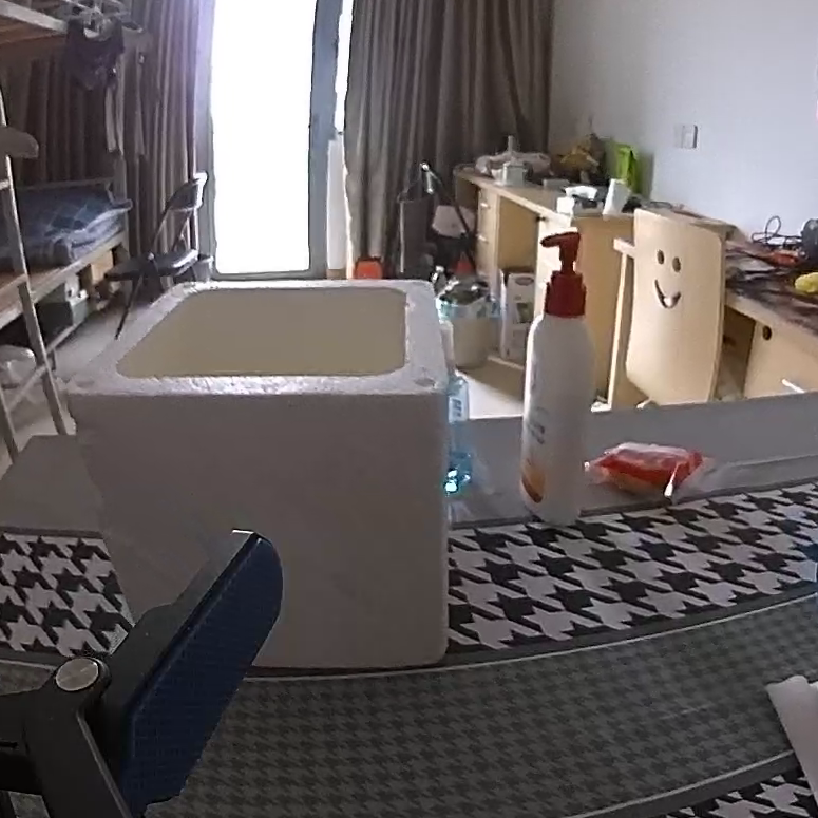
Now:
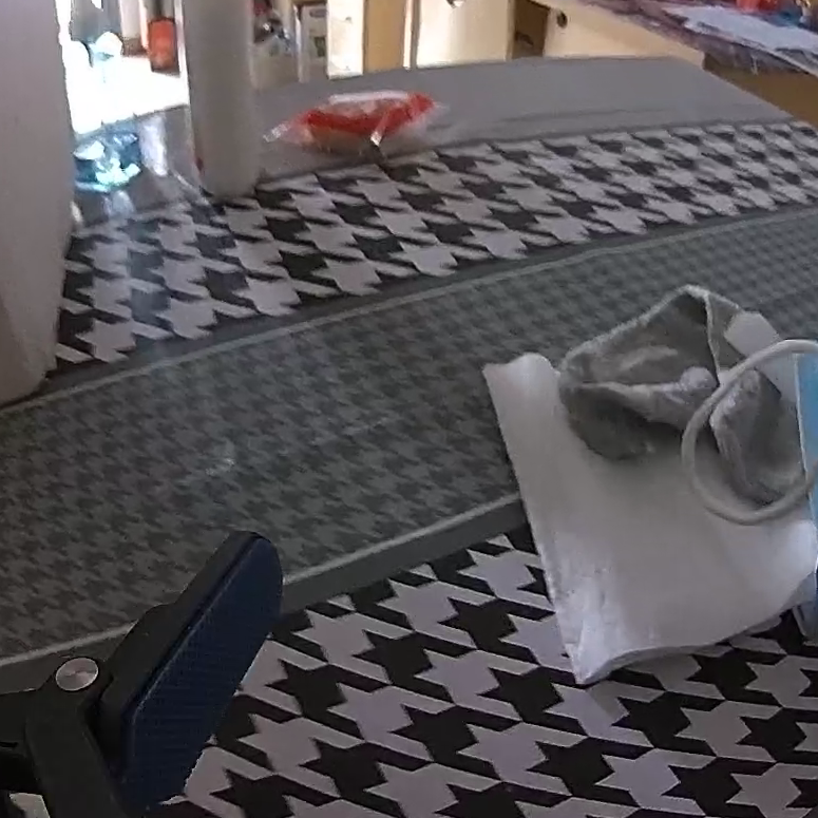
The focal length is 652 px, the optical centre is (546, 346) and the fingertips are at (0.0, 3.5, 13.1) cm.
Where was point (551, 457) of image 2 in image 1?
[817, 739]
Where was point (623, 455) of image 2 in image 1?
out of view
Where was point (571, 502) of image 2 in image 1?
out of view
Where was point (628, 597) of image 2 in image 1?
out of view
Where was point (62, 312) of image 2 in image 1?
[449, 606]
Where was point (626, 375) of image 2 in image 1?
out of view
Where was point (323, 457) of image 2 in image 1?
[668, 727]
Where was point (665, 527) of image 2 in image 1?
out of view
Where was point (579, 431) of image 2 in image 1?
out of view
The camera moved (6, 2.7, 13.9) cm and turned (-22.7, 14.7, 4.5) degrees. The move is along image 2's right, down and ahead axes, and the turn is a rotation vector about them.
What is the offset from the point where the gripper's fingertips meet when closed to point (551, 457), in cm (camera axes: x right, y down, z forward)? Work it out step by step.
Same point in image 1: (817, 739)
Lens distortion: too large to triangulate
Estimated depth ≈ 19.7 cm
Right of the camera = (x − centre x) × depth / focal length = (551 − 546) × 19.7 / 652 = 0.2 cm
Down from the camera = (y − centre y) × depth / focal length = (457 − 346) × 19.7 / 652 = 3.4 cm
Offset = (right, down, depth) − fingertips = (0.2, 3.4, 19.7) − (0.0, 3.5, 13.1) = (0.2, -0.1, 6.6) cm
Would closing now pinch that exact spot? no
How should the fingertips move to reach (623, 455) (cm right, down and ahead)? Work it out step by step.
Same point in image 1: out of view, so can't triangulate
Estimated depth ≈ 19.7 cm
Right of the camera = (x − centre x) × depth / focal length = (623 − 546) × 19.7 / 652 = 2.3 cm
Down from the camera = (y − centre y) × depth / focal length = (455 − 346) × 19.7 / 652 = 3.3 cm
Offset = (right, down, depth) − fingertips = (2.3, 3.3, 19.7) − (0.0, 3.5, 13.1) = (2.3, -0.2, 6.6) cm
Would closing now pinch that exact spot? no
